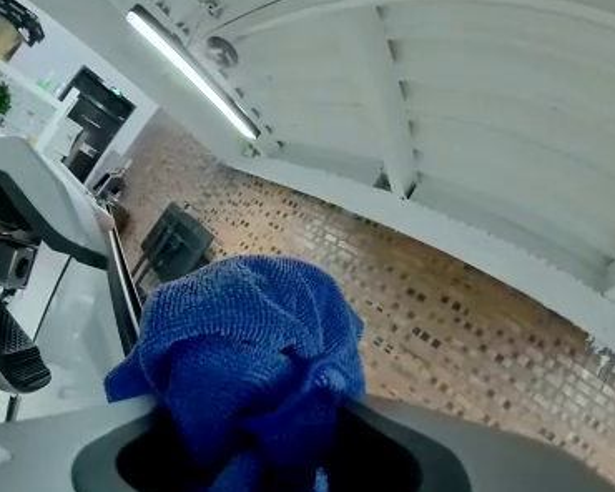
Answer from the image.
the surface at [185, 379] → the surface at [266, 403] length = 0.028 meters
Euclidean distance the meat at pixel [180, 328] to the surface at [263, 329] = no meat in this image
lens-to-bunched cloth at pixel [243, 348] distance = 0.072 meters
